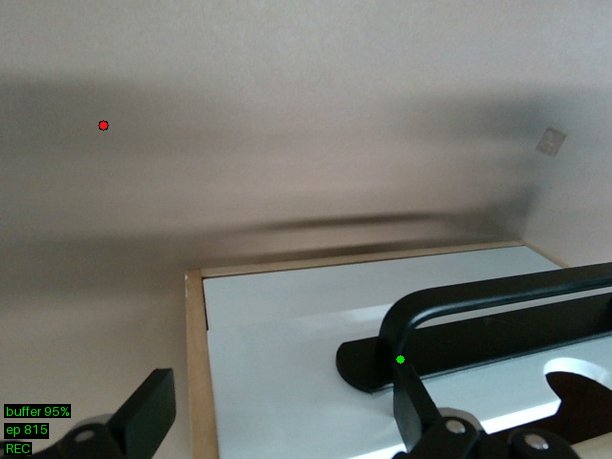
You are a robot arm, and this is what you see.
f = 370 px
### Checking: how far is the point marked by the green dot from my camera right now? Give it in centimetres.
19.1 cm.

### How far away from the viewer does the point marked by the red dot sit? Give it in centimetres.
22.9 cm.

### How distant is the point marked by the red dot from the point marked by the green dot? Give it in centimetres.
22.3 cm.

